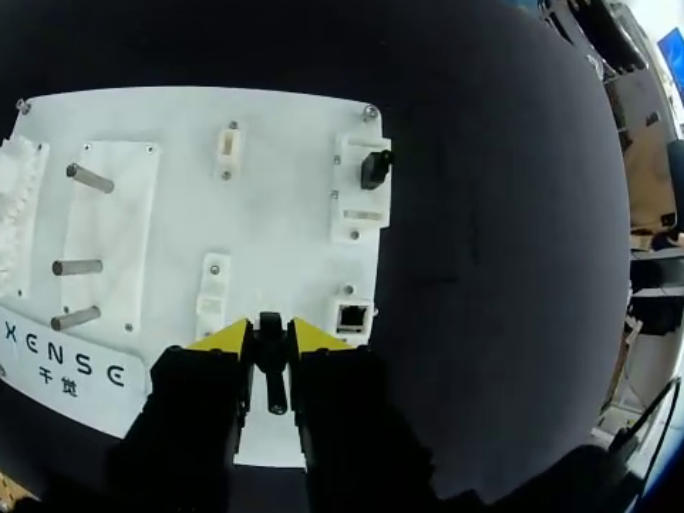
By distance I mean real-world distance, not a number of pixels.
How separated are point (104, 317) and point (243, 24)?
0.231 meters

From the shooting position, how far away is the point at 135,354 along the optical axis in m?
0.149

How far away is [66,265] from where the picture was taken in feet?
0.326

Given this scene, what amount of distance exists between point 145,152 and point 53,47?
185 mm

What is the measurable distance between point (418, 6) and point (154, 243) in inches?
11.87

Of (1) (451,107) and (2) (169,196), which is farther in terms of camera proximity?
(1) (451,107)

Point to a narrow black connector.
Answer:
[269,370]

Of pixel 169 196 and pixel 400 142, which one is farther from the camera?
pixel 400 142

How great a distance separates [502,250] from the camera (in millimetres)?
220

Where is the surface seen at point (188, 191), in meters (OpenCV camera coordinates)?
(-0.089, -0.037, 0.156)

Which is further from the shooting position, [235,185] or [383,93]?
[383,93]

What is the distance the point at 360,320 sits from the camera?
0.164m

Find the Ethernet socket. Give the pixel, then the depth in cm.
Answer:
[350,313], 16.4 cm

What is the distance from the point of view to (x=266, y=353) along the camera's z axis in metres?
0.098

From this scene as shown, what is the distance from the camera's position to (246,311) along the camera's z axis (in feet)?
0.543

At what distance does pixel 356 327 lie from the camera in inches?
6.39

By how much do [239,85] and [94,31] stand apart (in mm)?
160

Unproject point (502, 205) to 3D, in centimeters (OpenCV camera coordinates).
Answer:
(13.4, -3.6, 22.0)

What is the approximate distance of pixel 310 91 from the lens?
0.181 m
